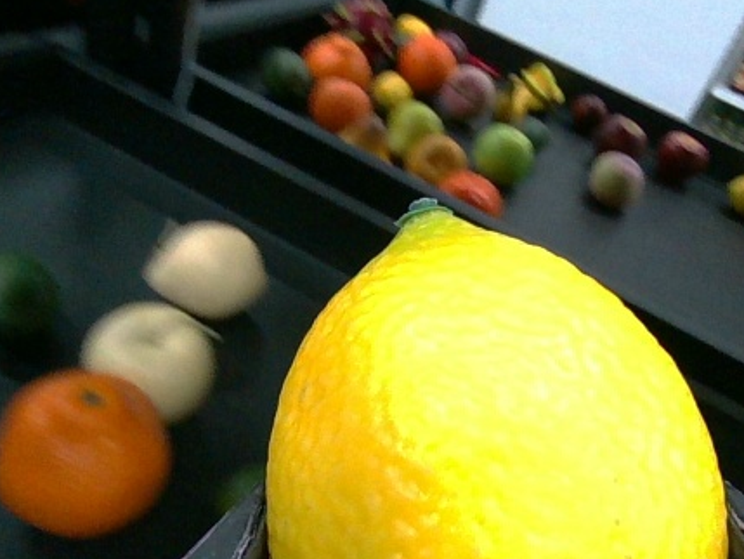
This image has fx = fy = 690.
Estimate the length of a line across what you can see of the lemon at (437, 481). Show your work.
True size ~ 5.6 cm
Edge pixels: (267, 481), (722, 481)
Apparent size = 722 - 267 = 455 px
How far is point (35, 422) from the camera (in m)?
0.383
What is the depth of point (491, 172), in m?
0.995
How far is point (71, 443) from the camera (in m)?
0.382
